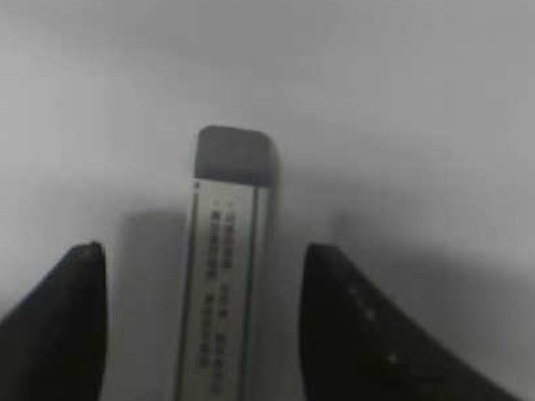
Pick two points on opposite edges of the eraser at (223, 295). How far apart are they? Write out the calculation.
Actual size ≈ 1.5 cm
Edges: (183, 291), (258, 299)
Size in the image = sqrt((258 - 183)^2 + (299 - 291)^2) = 75 px
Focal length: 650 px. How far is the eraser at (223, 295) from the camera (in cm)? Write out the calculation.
Depth = focal length * actual size / size in the image = 650 * 1.5 / 75 = 13.0 cm
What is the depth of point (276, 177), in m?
0.14
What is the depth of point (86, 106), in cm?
14.0
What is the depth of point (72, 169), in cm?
13.8
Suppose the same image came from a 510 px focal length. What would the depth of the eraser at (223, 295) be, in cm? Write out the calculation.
Depth = focal length * actual size / size in the image = 510 * 1.5 / 75 = 10.2 cm
